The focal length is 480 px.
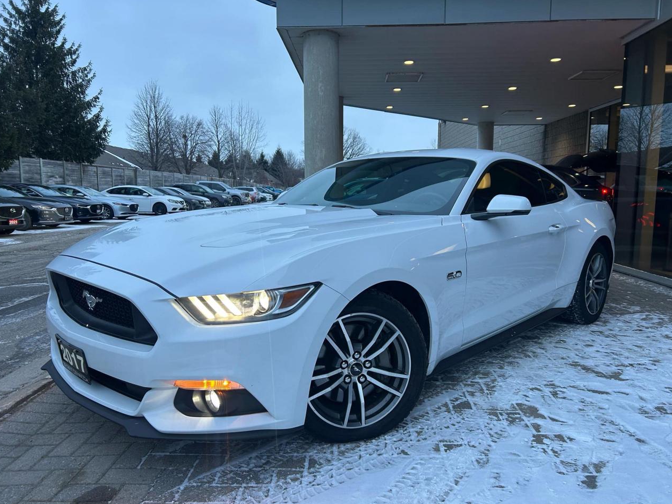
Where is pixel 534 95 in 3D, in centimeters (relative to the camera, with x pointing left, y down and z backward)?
(-609, -479, -1462)

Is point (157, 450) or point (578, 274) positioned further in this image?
point (578, 274)

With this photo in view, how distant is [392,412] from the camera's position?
242 cm

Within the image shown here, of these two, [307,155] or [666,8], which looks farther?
[307,155]

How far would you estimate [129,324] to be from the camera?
2.07 m

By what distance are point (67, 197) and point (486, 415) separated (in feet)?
59.9

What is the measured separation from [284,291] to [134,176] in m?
34.4

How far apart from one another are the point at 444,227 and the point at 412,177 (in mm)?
733

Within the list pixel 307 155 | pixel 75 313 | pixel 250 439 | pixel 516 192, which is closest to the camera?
pixel 250 439

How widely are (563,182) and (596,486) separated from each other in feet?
9.42

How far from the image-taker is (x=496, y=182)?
11.2 ft

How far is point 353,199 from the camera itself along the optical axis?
342 cm

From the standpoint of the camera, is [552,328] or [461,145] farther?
[461,145]

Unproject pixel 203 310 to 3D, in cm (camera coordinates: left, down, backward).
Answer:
(53, 24, -191)

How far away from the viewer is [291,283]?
6.52 ft

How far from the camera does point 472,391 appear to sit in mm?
2987

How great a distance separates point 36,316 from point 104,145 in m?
36.9

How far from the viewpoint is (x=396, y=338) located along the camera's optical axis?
239cm

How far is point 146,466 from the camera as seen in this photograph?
2.24 metres

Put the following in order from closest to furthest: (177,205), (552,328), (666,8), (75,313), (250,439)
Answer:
(250,439), (75,313), (552,328), (666,8), (177,205)

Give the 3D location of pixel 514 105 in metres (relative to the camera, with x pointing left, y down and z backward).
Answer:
(-6.08, -4.99, -16.29)

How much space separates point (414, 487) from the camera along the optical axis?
2.06 metres

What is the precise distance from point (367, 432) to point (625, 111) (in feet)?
26.2
